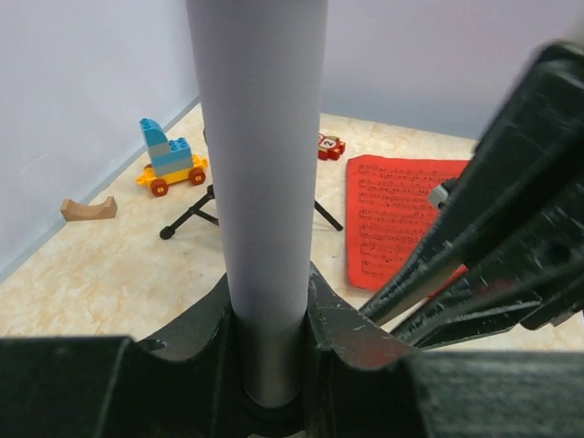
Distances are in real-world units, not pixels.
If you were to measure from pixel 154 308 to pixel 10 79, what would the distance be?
352 mm

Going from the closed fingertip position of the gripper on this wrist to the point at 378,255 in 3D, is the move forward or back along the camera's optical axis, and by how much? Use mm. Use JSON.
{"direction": "forward", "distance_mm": 394}

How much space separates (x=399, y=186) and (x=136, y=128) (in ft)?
1.631

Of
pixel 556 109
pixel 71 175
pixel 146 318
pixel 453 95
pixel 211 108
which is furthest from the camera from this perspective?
pixel 453 95

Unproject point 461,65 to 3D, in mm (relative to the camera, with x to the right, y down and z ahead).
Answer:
(315, -287, 748)

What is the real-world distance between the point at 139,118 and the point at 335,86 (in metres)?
0.415

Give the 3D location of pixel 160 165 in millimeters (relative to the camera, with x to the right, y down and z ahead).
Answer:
(-210, -85, 617)

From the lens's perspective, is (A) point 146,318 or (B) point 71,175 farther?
(B) point 71,175

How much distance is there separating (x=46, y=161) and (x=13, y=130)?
0.227 feet

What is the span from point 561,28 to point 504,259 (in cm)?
72.1

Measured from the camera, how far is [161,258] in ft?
1.772

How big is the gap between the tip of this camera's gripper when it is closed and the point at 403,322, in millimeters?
57

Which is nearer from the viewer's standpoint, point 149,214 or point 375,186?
point 149,214

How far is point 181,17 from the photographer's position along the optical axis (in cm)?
79.3

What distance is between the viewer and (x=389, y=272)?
52.2 centimetres

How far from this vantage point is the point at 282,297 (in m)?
0.090

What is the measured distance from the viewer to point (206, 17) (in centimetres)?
5.6

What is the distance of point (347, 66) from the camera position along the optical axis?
820mm

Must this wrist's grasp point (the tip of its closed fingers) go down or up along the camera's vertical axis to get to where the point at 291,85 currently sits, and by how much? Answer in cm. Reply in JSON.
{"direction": "up", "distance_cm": 4.0}

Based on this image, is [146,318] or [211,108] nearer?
[211,108]

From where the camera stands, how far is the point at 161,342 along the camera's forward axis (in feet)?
0.241

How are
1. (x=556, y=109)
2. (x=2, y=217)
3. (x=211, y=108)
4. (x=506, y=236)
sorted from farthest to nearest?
(x=2, y=217) > (x=506, y=236) > (x=556, y=109) > (x=211, y=108)

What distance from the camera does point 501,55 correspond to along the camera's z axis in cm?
71.6

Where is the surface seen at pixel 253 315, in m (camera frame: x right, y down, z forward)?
(-0.009, 0.023, 0.094)

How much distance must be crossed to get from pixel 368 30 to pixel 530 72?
0.713 meters

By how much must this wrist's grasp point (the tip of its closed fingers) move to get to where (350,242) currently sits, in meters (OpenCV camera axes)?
(0.089, 0.013, 0.410)

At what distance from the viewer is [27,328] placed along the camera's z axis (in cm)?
45.6
